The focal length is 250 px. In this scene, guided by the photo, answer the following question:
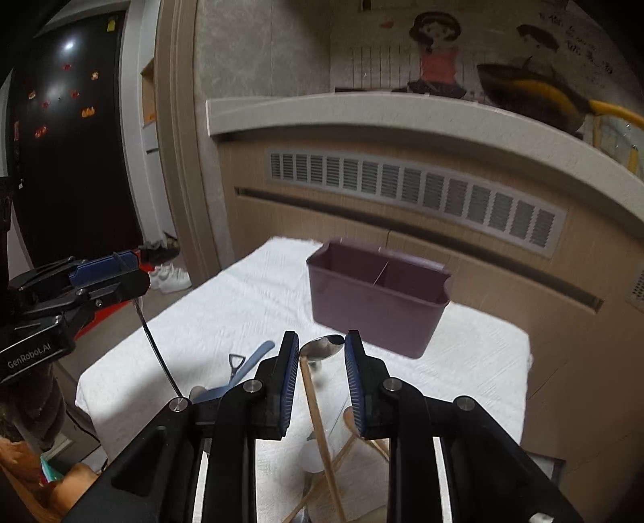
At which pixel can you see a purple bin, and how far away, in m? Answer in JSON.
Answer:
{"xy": [378, 297], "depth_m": 0.287}

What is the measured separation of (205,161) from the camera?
1.895 feet

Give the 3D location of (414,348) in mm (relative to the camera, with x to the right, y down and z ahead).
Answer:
(123, 99, 299)

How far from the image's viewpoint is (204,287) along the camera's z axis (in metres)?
0.451

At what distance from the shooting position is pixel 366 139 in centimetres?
36.4

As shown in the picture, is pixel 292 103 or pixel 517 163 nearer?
pixel 517 163

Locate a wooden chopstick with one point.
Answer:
(318, 418)

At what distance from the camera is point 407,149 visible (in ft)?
1.091

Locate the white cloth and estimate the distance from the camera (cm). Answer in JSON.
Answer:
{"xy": [241, 305], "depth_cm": 40.6}

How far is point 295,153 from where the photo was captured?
459 millimetres

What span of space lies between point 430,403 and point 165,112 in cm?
75.3

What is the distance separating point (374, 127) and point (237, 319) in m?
0.381

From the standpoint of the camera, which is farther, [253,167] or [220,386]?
[253,167]

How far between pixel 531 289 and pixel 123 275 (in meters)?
0.497

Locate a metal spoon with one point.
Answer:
(323, 346)

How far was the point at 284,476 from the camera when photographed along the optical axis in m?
0.187

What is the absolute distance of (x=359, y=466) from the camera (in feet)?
0.643

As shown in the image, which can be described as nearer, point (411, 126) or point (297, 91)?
point (411, 126)

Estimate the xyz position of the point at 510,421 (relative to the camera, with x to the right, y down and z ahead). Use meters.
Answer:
(0.241, 0.189, 0.203)

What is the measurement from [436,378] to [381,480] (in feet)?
0.502

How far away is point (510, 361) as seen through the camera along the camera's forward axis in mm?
280
